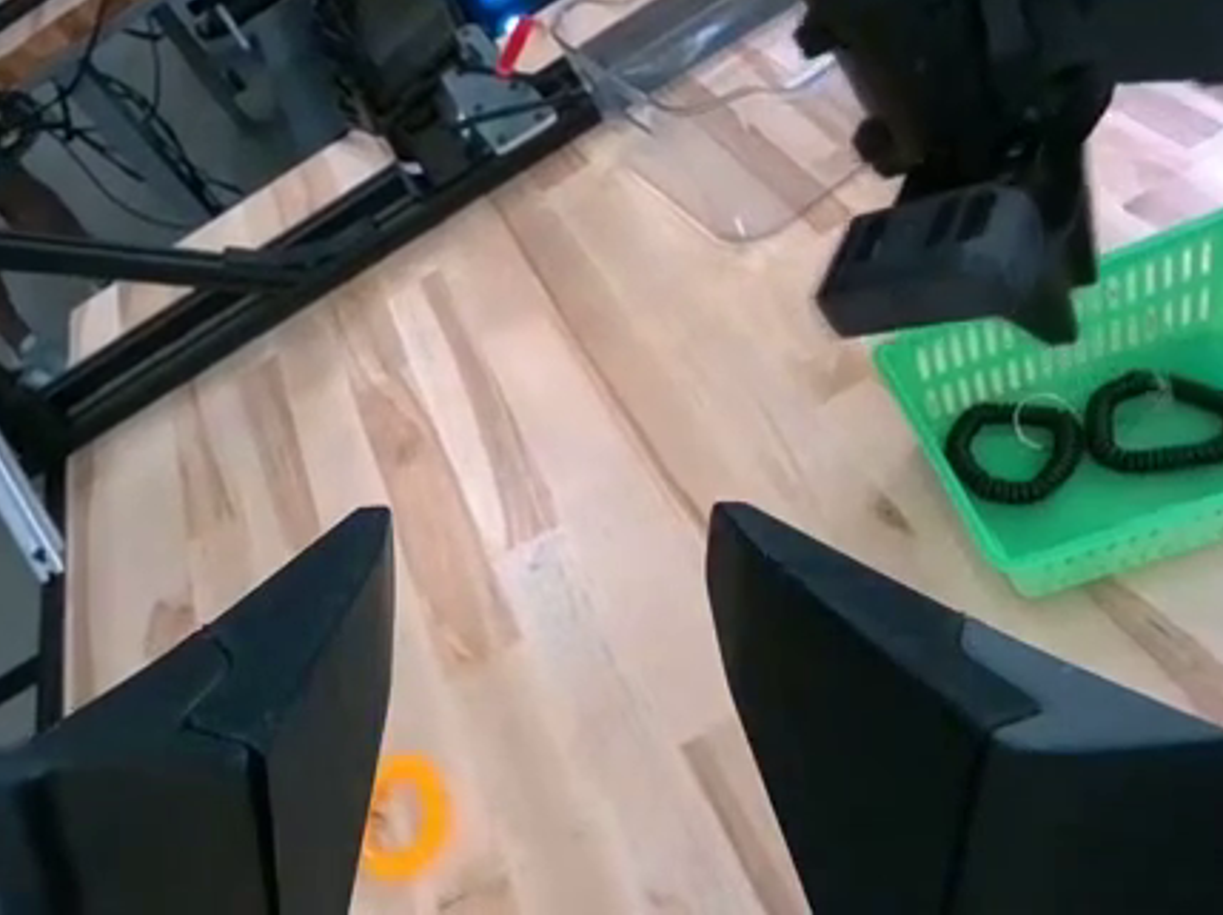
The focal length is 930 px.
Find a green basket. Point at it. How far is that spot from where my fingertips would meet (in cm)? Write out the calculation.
Where the fingertips would meet: at (570, 557), depth ≈ 10.9 cm
Green basket: at (1221, 306), depth ≈ 37.9 cm
Ahead = object depth - fingertip depth = 37.9 - 10.9 = 27.0 cm
Right of the fingertips ≈ 29.6 cm
Down from the fingertips ≈ -5.7 cm
Total distance = sqrt(ahead^2 + right^2 + down^2) = sqrt(27.0^2 + 29.6^2 + (-5.7)^2) = 40.5 cm
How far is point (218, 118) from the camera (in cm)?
292.4
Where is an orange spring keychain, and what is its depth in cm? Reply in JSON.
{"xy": [391, 862], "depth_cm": 40.6}
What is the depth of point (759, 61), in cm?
62.6
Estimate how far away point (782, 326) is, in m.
0.489
